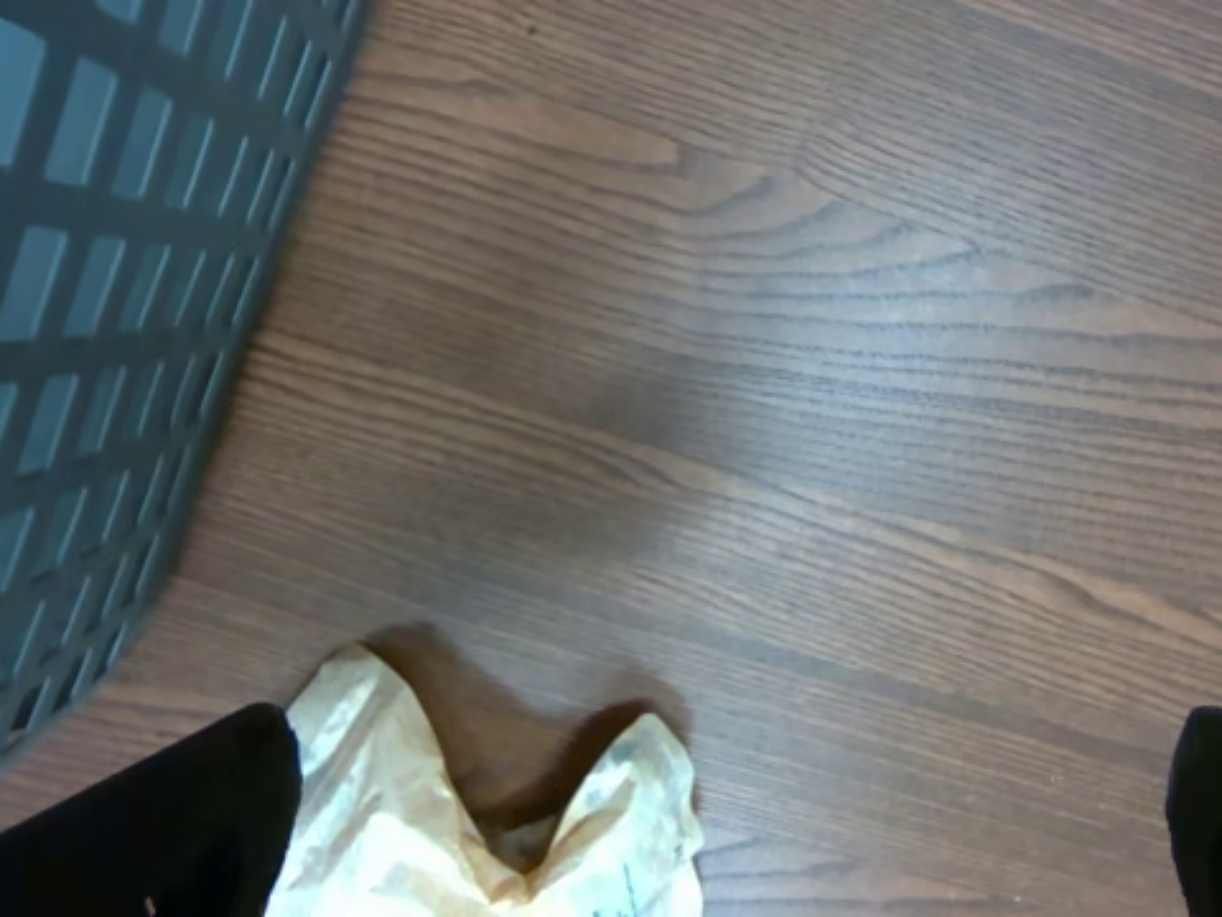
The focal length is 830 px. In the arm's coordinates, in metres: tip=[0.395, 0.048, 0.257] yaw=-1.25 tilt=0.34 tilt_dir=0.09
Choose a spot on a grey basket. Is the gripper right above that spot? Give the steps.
Grey basket: pixel (115, 118)
Spot straight below the gripper: (674, 463)
Gap right in the image ≈ -0.128 m
Gap up in the image ≈ 0.099 m
Image right, in the arm's axes = (cos(yaw), sin(yaw)) = (cos(-1.25), sin(-1.25)) = (0.315, -0.949)
Image up, in the arm's axes = (-sin(yaw), cos(yaw)) = (0.949, 0.315)
Move = gap right × image right + gap up × image up = -0.128 × (0.315, -0.949) + 0.099 × (0.949, 0.315) = (0.054, 0.153) m
Target = tip + move = (0.395, 0.048) + (0.054, 0.153) = (0.449, 0.201) m
Distance to move = √(0.054² + 0.153²) = 0.162 m
Lined up (within 0.02 m)? 0.162 ≥ 0.02, so no
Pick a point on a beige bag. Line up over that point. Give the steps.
Beige bag: pixel (393, 857)
Spot straight below the gripper: (674, 463)
Gap right in the image ≈ -0.108 m
Gap up in the image ≈ -0.142 m
Image right, in the arm's axes = (cos(yaw), sin(yaw)) = (cos(-1.25), sin(-1.25)) = (0.315, -0.949)
Image up, in the arm's axes = (-sin(yaw), cos(yaw)) = (0.949, 0.315)
Move = gap right × image right + gap up × image up = -0.108 × (0.315, -0.949) + (-0.142) × (0.949, 0.315) = (-0.169, 0.058) m
Target = tip + move = (0.395, 0.048) + (-0.169, 0.058) = (0.226, 0.106) m
Distance to move = √((-0.169)² + 0.058²) = 0.179 m
Lined up to begin with (within 0.02 m)? 0.179 ≥ 0.02, so no
